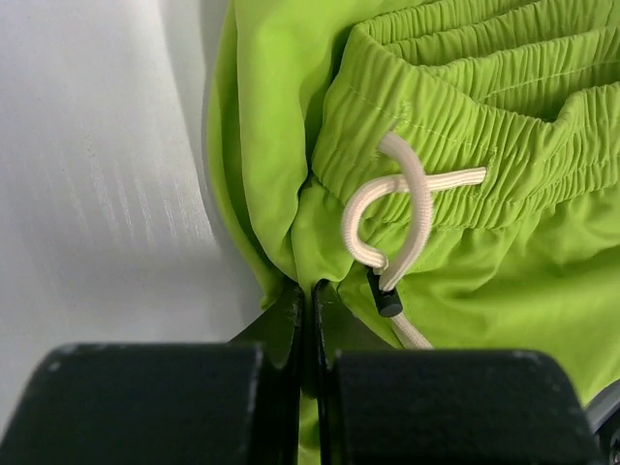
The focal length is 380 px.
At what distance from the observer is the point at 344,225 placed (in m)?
0.12

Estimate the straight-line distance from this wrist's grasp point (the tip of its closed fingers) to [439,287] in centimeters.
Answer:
5.6

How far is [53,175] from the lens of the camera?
10.7 cm

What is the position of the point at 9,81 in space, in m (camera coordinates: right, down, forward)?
(-0.082, -0.042, 0.099)

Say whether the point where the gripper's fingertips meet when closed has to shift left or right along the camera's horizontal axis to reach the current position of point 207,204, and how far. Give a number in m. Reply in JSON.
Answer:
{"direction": "left", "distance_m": 0.035}

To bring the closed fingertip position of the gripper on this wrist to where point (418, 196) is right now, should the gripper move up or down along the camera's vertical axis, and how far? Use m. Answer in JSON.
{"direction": "up", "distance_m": 0.030}

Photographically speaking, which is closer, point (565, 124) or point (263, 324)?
point (263, 324)

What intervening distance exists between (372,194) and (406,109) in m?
0.03

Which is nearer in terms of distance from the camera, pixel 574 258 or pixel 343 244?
pixel 343 244

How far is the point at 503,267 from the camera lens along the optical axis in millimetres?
173

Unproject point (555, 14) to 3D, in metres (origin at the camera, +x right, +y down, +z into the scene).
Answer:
(0.095, -0.086, 0.140)

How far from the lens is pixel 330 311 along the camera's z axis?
0.328 ft

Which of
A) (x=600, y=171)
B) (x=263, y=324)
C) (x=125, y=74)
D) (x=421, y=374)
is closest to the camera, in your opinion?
(x=421, y=374)

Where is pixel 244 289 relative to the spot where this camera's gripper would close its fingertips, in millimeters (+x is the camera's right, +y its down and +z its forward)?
(-24, 3, -7)

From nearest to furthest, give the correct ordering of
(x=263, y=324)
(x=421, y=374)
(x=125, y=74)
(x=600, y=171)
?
(x=421, y=374) < (x=263, y=324) < (x=125, y=74) < (x=600, y=171)

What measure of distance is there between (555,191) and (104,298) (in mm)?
174

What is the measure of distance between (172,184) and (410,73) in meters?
0.08

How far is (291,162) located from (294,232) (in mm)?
22

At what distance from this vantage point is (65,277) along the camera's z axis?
112mm

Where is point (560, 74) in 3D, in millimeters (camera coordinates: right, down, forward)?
(96, -62, 139)

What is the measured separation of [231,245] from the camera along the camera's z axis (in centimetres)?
13.8

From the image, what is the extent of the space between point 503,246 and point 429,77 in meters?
0.08

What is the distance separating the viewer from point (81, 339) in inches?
4.60

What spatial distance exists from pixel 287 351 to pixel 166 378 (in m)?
0.05

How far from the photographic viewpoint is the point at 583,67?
140 mm

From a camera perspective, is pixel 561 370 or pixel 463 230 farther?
pixel 463 230

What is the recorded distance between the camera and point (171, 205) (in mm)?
125
